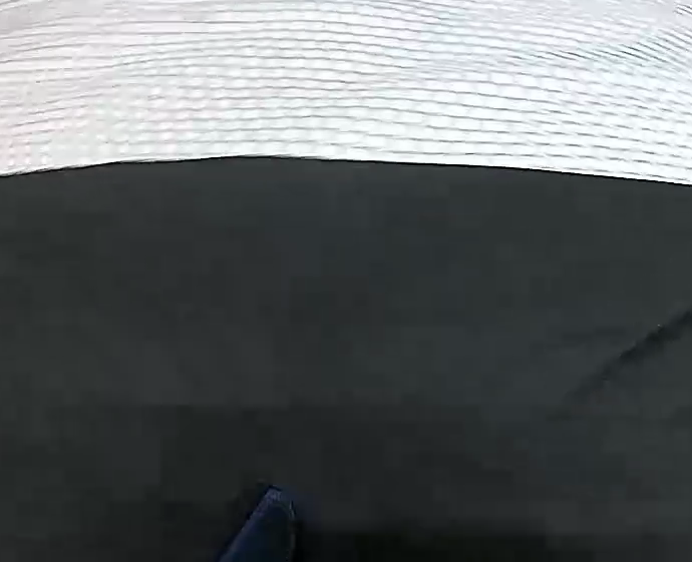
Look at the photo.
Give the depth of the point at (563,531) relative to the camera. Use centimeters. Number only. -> 10.0
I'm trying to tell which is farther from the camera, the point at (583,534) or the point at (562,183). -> point at (562,183)
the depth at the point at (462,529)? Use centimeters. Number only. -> 10.4
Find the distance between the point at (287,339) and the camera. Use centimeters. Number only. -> 14.1
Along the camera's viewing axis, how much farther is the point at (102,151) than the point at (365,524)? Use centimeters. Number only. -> 11.1
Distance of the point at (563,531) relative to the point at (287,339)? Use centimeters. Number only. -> 7.3
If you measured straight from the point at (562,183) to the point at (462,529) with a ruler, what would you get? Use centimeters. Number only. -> 10.1
